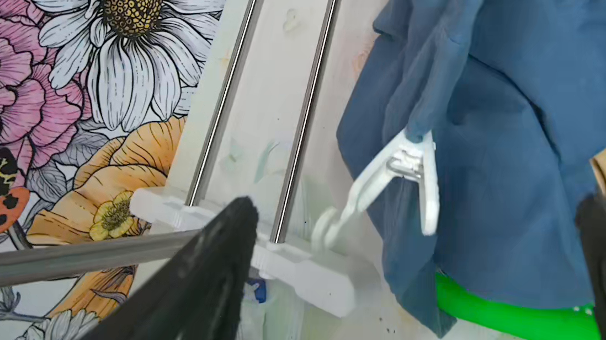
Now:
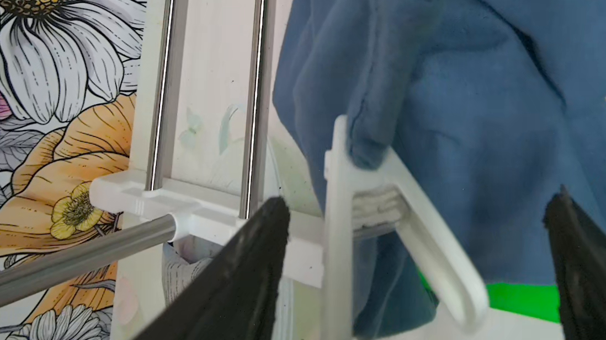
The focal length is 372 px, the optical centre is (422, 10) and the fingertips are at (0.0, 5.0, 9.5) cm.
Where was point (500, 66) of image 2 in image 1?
[518, 126]
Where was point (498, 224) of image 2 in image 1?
[504, 246]
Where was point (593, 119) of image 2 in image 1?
[580, 175]
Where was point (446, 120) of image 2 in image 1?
[476, 159]
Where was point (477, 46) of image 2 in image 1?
[503, 110]
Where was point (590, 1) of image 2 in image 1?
[584, 91]
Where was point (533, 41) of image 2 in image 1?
[542, 113]
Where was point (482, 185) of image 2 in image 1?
[496, 213]
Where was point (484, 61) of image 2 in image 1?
[507, 121]
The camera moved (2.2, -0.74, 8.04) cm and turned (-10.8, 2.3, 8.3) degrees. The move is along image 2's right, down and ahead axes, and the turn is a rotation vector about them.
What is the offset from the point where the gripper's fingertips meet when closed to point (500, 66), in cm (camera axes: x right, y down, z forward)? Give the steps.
In image 1: (518, 126)
Lens distortion: small, but non-square pixels can throw off triangulation
Depth by eye ~ 15.7 cm
Right of the camera ~ 3.3 cm
Down from the camera ~ 2.2 cm
From the fingertips = (right, down, depth) - fingertips = (3.3, 2.2, 15.7) - (0.0, 5.0, 9.5) = (3.3, -2.8, 6.2) cm
Between the fingers? no
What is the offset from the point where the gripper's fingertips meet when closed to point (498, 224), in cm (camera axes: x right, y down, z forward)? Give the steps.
In image 1: (504, 246)
Lens distortion: small
Corrected for the turn = (504, 246) rotated by (10.8, -2.3, -8.3) degrees = (507, 144)
Shift in y = 144 - 224 = -80 px
Pixels from centre = 144 - 10 = 134 px
Depth = (focal length * move down - pixels from centre * move ahead) / shift = (372 * (-0.74) - 134 * 8.04) / (-80) = (-275.28 - 1077.36) / (-80) = -1352.64 / (-80) = 16.9 cm
Right of the camera ~ 3.5 cm
Down from the camera ~ 9.1 cm
From the fingertips = (right, down, depth) - fingertips = (3.5, 9.1, 16.9) - (0.0, 5.0, 9.5) = (3.5, 4.1, 7.4) cm
Between the fingers? no
